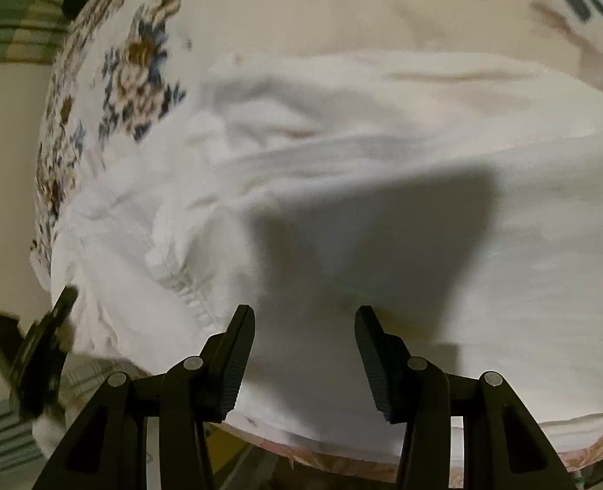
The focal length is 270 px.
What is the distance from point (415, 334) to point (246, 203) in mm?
108

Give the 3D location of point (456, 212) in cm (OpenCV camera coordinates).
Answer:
(6.0, -1.3, 9.1)

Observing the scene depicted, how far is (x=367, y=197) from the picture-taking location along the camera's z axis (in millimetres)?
105

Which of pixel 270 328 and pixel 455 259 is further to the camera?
pixel 270 328

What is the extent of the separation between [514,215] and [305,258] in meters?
0.096

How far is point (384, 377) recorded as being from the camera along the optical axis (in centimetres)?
7.0

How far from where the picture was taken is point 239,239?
14.4 cm

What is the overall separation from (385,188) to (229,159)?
89 mm

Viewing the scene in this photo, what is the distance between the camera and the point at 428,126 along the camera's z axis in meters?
0.089

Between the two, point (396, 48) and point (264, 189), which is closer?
point (396, 48)

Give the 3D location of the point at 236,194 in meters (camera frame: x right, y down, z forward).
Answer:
(-0.036, -0.028, 0.143)

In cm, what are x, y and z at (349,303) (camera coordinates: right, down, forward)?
(2.2, 2.7, 11.9)

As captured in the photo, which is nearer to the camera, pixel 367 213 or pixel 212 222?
pixel 367 213

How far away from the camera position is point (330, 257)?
11.8 cm

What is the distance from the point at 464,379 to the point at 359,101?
114 mm

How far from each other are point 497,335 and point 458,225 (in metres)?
0.058

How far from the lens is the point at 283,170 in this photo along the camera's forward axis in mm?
128

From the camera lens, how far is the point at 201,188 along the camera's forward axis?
155 mm

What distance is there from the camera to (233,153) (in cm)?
14.0

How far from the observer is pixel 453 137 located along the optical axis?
0.289 feet

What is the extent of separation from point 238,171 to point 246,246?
42 millimetres
